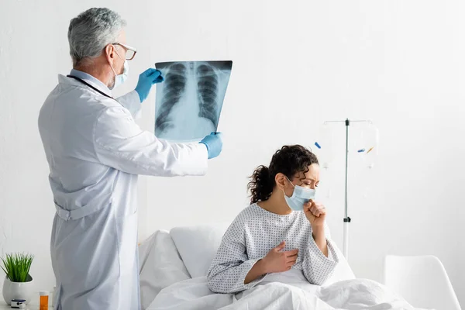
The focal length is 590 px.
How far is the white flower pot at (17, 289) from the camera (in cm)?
237.7
